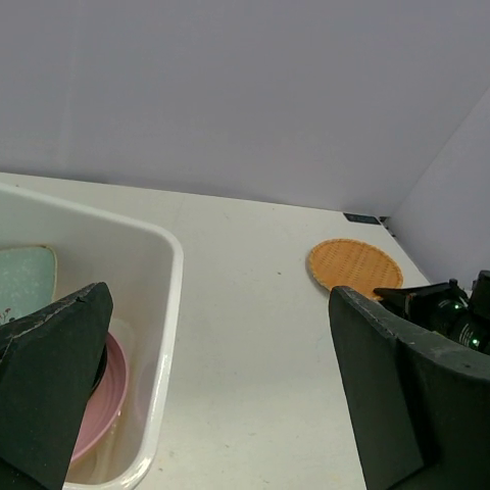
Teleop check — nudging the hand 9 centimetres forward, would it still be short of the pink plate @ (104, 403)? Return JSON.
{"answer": false}
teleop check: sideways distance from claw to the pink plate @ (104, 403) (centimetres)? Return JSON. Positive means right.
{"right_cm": -11.5}
